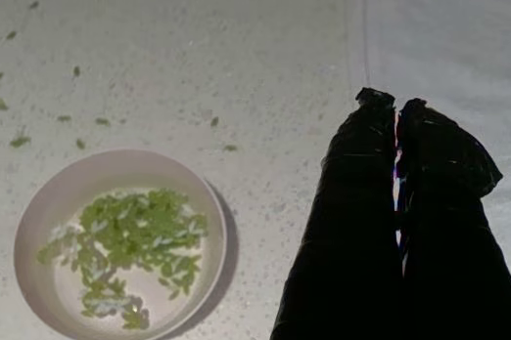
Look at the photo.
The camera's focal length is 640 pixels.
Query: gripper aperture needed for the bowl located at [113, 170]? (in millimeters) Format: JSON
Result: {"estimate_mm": 120}
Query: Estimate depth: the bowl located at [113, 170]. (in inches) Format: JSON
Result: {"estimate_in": 15.7}
